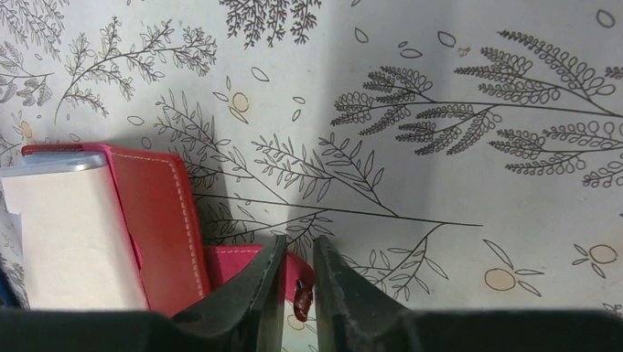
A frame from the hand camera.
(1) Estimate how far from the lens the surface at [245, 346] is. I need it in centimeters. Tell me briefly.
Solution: The z-distance from the camera to the surface at [245, 346] is 6.7 cm.
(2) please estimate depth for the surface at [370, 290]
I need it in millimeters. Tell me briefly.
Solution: The distance from the camera to the surface at [370, 290] is 90 mm.
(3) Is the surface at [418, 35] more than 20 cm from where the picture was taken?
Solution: no
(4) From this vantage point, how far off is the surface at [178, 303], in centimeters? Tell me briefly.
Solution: The range from the camera to the surface at [178, 303] is 17.9 cm.
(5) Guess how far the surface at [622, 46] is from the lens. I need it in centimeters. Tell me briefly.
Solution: Relative to the camera, the surface at [622, 46] sits at a depth of 9.2 cm.
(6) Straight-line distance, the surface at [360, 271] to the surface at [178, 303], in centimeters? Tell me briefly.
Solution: The 3D distance between the surface at [360, 271] and the surface at [178, 303] comes to 9.0 cm.
